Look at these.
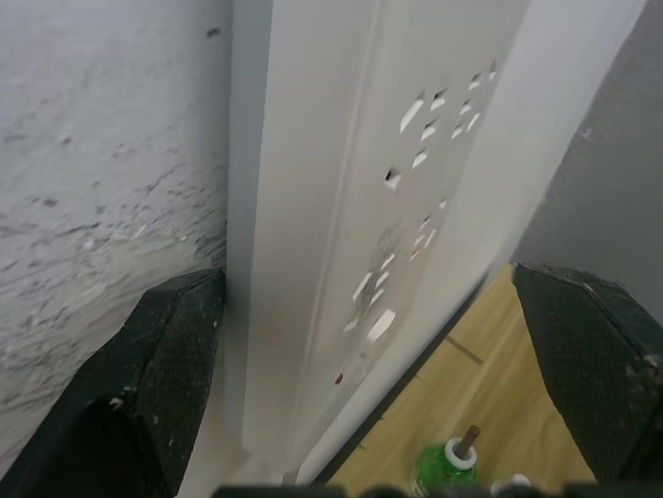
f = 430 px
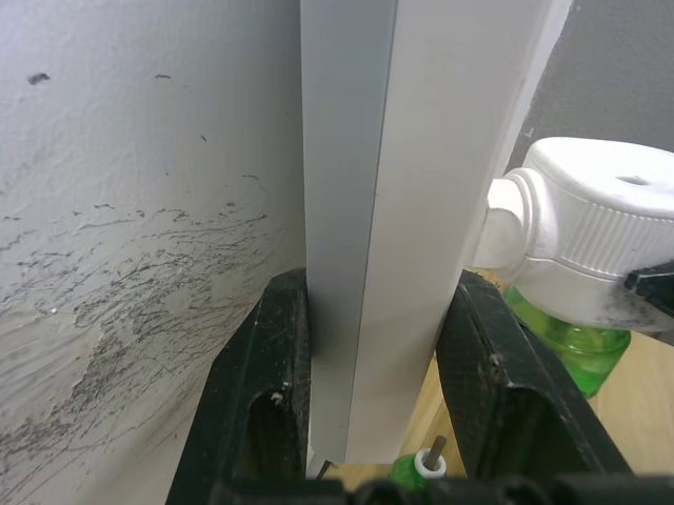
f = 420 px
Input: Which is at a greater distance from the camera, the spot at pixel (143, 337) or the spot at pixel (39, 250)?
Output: The spot at pixel (143, 337).
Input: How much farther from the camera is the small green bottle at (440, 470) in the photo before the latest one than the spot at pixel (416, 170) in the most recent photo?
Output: 22.5 centimetres.
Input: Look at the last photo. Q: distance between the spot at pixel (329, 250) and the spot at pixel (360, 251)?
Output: Approx. 0.6 centimetres.
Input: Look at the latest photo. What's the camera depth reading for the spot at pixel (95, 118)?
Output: Approx. 6.1 centimetres.
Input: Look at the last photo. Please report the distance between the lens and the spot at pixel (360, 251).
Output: Approx. 6.8 centimetres.
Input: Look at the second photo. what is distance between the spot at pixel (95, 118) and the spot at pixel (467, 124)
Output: Approx. 5.4 centimetres.
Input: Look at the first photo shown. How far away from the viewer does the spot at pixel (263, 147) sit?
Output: Approx. 7.2 centimetres.
